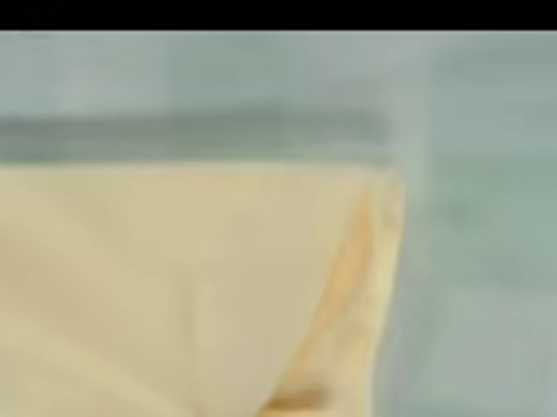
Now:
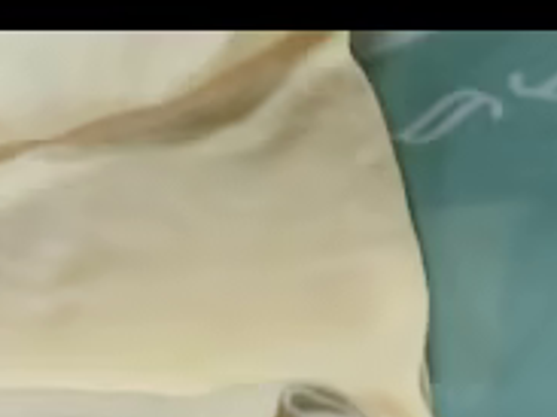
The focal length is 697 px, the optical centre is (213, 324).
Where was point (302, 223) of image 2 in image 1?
out of view
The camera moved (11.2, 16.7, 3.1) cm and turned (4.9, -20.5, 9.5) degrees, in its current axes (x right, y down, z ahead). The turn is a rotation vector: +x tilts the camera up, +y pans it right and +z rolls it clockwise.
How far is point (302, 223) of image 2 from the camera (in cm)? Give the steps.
Same point in image 1: out of view, so can't triangulate
Depth: about 21.5 cm
